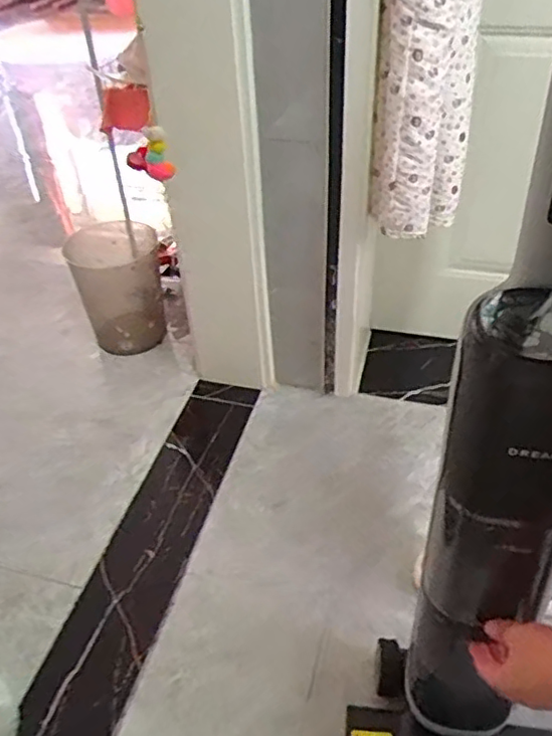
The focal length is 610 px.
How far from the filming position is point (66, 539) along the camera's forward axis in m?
1.196

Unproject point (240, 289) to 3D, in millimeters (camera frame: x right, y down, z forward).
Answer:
(-81, -182, 1395)

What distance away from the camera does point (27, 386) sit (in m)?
1.539

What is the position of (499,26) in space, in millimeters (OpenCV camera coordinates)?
(378, -577, 997)

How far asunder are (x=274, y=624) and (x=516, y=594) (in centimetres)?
50.4

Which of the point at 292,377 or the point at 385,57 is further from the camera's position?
the point at 292,377

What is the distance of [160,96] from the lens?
102.0cm

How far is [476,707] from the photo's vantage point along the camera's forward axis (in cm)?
76.9

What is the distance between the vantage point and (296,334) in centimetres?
132.4

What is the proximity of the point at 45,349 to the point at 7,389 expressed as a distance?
0.615ft

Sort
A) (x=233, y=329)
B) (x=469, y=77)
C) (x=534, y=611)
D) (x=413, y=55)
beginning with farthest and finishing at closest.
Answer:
(x=233, y=329)
(x=469, y=77)
(x=413, y=55)
(x=534, y=611)

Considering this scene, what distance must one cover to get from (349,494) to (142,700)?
0.502m

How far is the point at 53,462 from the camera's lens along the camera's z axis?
1.342 metres

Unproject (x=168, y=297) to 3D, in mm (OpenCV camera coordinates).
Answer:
(-314, -208, 1775)

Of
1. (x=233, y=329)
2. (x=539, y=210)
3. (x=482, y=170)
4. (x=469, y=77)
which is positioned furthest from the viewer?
(x=233, y=329)

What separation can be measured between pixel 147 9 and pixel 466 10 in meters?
0.483

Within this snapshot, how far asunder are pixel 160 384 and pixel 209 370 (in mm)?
154

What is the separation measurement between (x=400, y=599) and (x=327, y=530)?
0.619ft

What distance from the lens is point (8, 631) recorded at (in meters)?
1.035

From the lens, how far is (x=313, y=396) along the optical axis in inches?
55.59

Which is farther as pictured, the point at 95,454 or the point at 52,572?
the point at 95,454

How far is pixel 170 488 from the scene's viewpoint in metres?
1.248

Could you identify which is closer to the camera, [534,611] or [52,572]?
[534,611]
